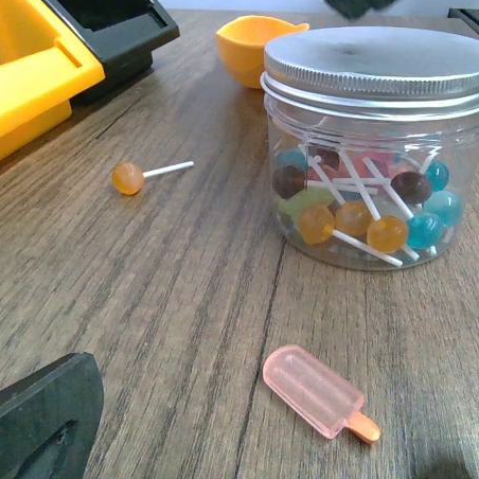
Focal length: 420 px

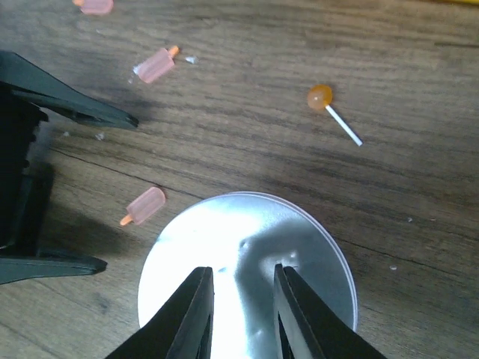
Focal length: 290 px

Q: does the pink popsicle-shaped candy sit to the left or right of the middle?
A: Left.
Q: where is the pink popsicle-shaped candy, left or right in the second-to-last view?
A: Right.
